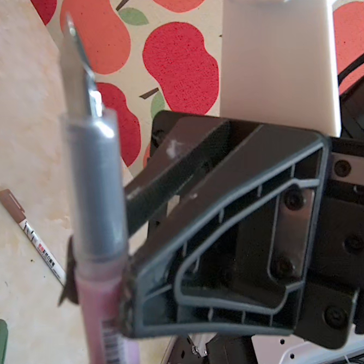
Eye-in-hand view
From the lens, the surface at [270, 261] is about 4.7 in away.
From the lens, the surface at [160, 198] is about 4.1 in away.
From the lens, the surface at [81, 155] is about 2.4 in away.
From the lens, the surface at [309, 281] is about 5.1 in away.
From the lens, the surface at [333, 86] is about 4.9 in away.
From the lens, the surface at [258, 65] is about 5.3 in away.
